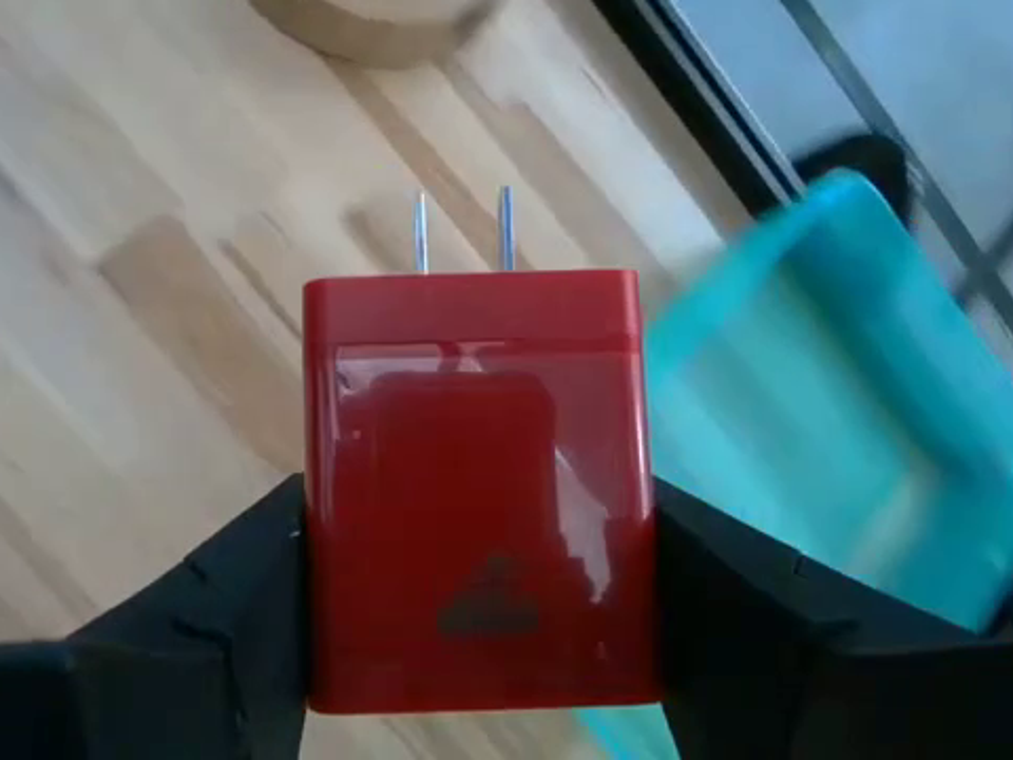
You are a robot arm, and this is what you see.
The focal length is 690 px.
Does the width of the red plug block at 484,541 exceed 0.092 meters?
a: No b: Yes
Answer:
a
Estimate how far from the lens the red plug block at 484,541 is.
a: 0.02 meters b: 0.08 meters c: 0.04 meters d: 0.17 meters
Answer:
b
